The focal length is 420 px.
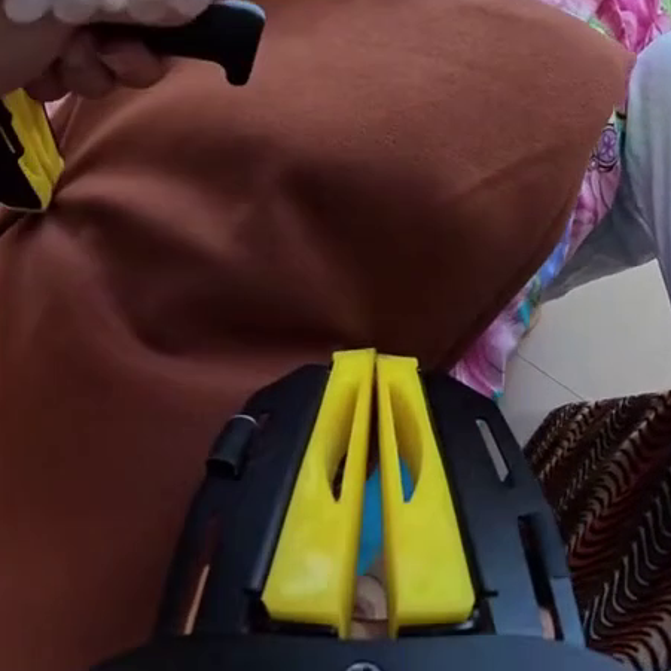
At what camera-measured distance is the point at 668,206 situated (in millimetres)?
234

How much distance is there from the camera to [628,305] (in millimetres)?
759

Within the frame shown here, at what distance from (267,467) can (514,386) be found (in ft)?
2.44

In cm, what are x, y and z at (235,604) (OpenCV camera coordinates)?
(-1.7, 4.3, 5.9)

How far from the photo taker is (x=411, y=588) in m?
0.06

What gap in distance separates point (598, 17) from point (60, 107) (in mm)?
402

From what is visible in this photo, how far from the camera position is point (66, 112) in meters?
0.21

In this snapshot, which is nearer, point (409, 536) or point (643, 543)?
point (409, 536)

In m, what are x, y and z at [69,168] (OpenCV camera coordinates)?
(-0.142, -0.088, 0.189)

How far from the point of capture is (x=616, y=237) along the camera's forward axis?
0.37m

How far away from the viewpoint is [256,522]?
0.07 m

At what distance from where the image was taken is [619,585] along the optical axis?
0.24 metres

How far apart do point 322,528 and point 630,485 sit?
38.2 centimetres

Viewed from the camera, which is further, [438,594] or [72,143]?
[72,143]

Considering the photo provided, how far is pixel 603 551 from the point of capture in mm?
291

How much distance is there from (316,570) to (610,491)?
1.332ft

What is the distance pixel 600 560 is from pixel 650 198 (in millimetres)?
309

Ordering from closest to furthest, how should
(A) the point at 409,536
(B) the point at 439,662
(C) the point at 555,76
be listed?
1. (B) the point at 439,662
2. (A) the point at 409,536
3. (C) the point at 555,76

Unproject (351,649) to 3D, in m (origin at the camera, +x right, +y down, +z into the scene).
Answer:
(0.001, 0.043, 0.048)

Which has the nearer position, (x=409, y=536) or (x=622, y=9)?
(x=409, y=536)

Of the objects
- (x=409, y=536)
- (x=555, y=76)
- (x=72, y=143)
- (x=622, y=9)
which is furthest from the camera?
(x=622, y=9)

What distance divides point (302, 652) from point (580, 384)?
816 mm

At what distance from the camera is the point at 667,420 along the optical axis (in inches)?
12.45
